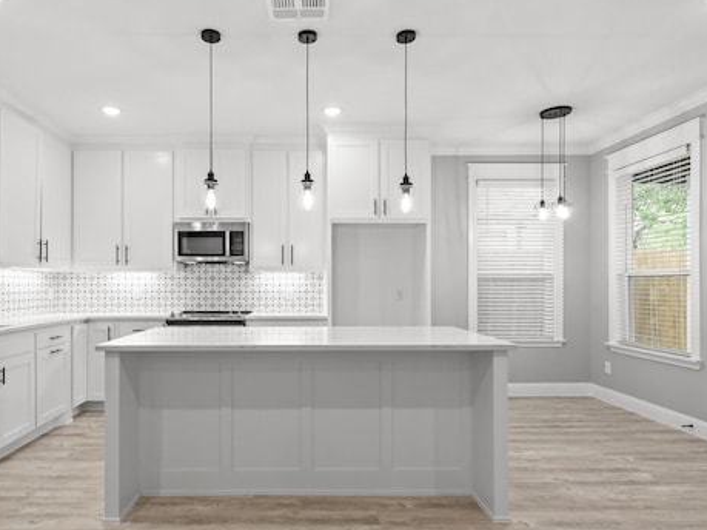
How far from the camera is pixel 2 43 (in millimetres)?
3216

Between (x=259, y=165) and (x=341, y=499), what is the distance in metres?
3.44

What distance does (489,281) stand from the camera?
6.02m

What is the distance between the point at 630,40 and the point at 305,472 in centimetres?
319

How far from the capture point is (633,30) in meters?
3.38

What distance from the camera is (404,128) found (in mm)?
5191

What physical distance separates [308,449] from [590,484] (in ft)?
5.62

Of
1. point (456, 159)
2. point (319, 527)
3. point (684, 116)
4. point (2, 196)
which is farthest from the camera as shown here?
point (456, 159)

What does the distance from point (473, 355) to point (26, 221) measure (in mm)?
3680

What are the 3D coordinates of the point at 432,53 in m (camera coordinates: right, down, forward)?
(0.48, -1.32, 3.57)

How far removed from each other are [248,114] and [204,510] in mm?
3201

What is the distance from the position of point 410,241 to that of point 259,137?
1.80 metres

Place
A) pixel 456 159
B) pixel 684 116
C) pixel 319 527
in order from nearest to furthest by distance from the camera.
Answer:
pixel 319 527 < pixel 684 116 < pixel 456 159

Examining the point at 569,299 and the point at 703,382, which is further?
the point at 569,299

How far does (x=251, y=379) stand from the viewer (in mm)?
3034

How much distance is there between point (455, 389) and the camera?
10.3 ft

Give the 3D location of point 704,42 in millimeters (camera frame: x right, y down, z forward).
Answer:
(2118, -1347, 3608)

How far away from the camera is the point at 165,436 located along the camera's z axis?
2.98 m

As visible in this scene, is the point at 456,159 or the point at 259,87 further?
the point at 456,159

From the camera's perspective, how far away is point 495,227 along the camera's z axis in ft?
19.7

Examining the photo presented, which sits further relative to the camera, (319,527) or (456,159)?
(456,159)

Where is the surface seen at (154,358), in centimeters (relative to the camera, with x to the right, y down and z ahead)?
(-110, 52, 296)

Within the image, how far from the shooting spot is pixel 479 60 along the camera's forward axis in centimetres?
373
